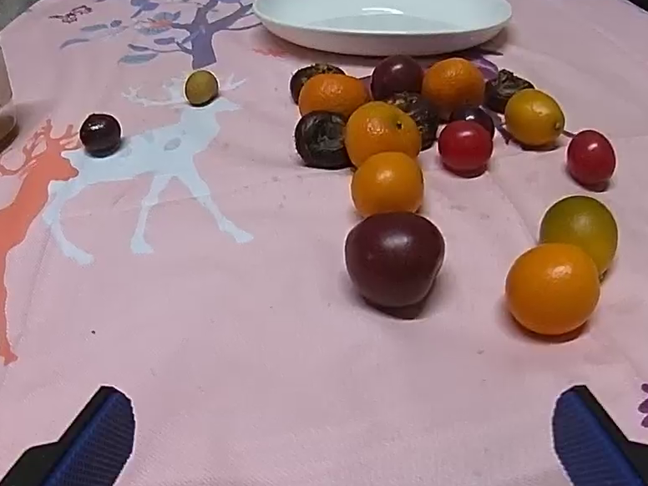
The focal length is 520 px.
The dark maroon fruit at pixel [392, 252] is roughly 3.9 centimetres across.
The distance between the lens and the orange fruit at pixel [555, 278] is 18.4 centimetres.
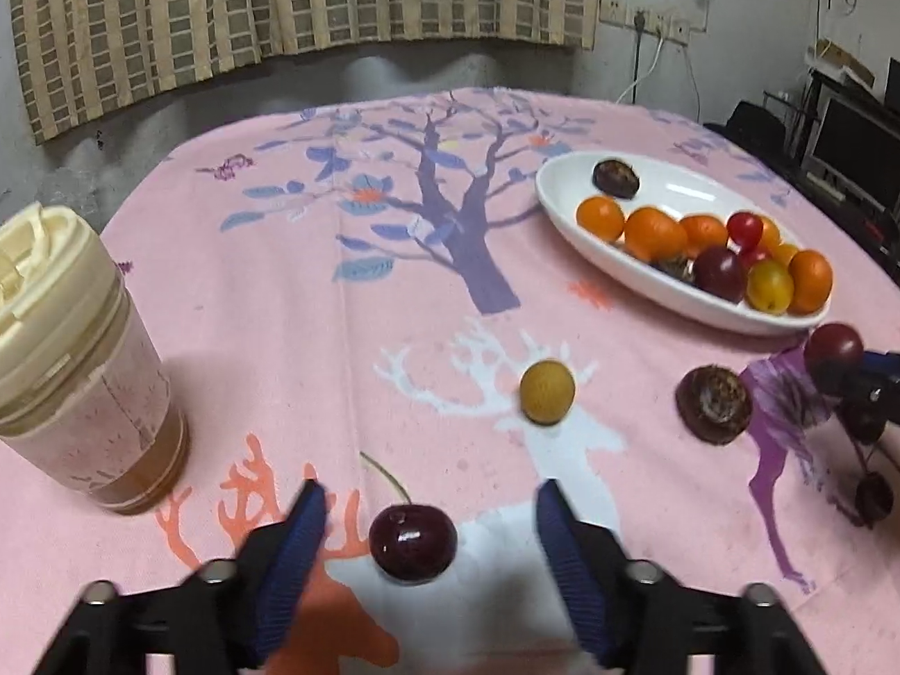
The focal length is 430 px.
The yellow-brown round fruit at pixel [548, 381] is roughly 2.5 centimetres across.
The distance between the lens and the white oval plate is 33.9 centimetres.
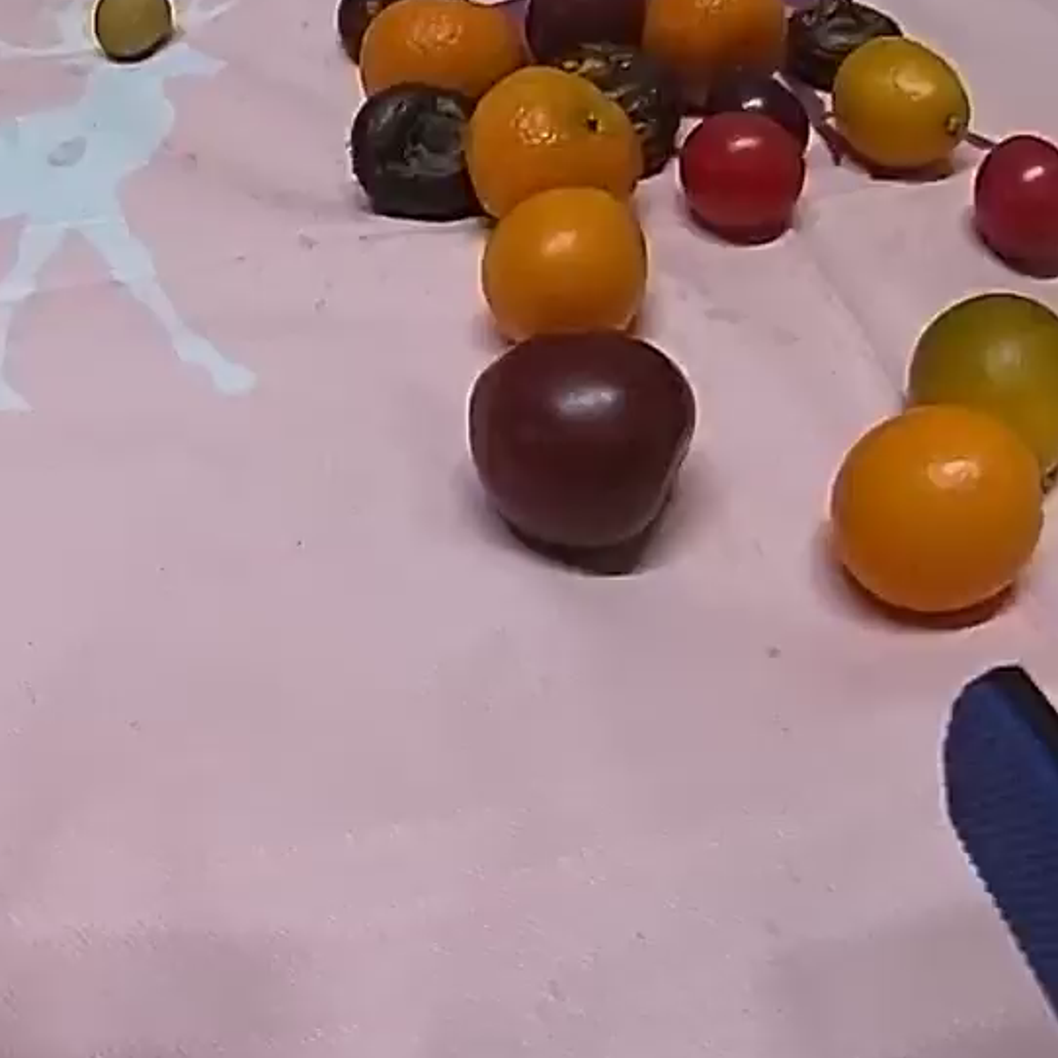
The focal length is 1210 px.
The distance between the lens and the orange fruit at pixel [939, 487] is 19.1 centimetres.
